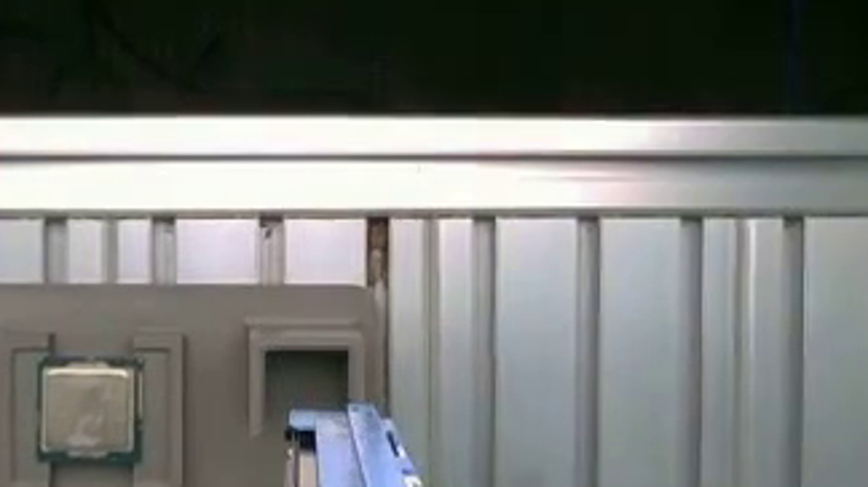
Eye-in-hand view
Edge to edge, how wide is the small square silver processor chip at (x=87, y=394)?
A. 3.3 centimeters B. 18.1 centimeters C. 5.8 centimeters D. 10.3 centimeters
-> A
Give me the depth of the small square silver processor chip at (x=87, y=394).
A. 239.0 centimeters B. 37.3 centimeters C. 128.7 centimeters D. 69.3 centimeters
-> B
